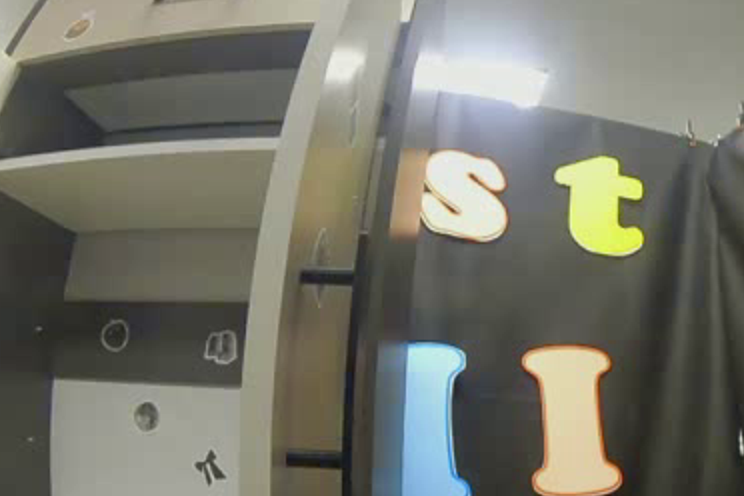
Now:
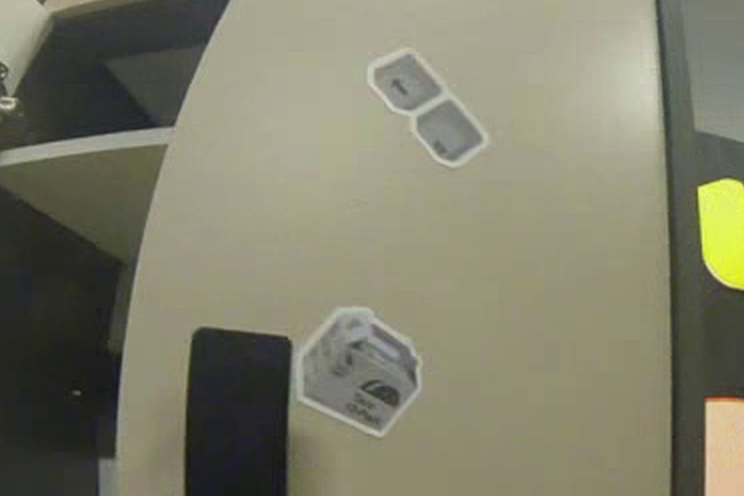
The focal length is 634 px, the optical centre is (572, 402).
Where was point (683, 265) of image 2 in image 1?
[370, 225]
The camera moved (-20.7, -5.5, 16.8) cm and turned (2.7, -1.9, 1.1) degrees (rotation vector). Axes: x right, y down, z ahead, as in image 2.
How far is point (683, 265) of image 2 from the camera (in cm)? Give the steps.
Same point in image 1: (370, 225)
Lens distortion: too large to triangulate
Depth by eye ≈ 31.9 cm
